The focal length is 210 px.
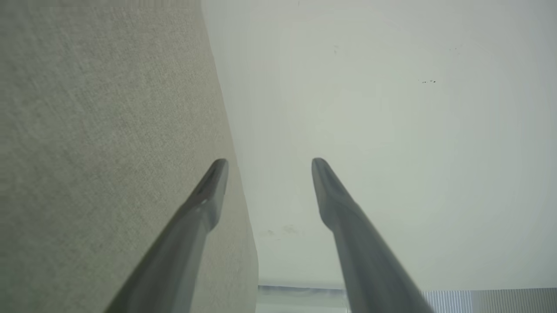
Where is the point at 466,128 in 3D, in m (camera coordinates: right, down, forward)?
(0.563, -0.064, 0.609)

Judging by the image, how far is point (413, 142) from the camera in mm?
652

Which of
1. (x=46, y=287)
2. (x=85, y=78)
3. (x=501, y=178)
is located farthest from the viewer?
(x=501, y=178)

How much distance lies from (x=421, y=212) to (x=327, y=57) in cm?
68.4

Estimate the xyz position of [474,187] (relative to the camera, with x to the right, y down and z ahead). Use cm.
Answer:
(69.8, 12.9, 71.7)

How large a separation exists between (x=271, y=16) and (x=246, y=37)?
8.0cm

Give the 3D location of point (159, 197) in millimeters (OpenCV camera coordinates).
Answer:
(-101, 41, 184)

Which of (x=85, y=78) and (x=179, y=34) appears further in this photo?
(x=179, y=34)

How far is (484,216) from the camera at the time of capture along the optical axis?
0.728m

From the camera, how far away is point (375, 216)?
83.0 centimetres

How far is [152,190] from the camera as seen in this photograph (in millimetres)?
178

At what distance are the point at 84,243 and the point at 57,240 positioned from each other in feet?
0.052

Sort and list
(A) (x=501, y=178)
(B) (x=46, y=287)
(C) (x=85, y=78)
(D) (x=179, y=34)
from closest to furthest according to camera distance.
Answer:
(B) (x=46, y=287) → (C) (x=85, y=78) → (D) (x=179, y=34) → (A) (x=501, y=178)

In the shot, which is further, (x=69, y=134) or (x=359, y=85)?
(x=359, y=85)

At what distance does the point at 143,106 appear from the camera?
17.0cm

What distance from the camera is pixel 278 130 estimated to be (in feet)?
2.209

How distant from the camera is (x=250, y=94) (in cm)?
61.9

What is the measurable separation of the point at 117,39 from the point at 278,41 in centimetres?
45.4

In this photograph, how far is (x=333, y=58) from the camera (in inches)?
21.53

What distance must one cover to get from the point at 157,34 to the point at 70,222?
6.37 inches

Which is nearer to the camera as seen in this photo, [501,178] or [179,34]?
[179,34]

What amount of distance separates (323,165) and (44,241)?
0.486ft

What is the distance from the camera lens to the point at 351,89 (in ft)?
1.921
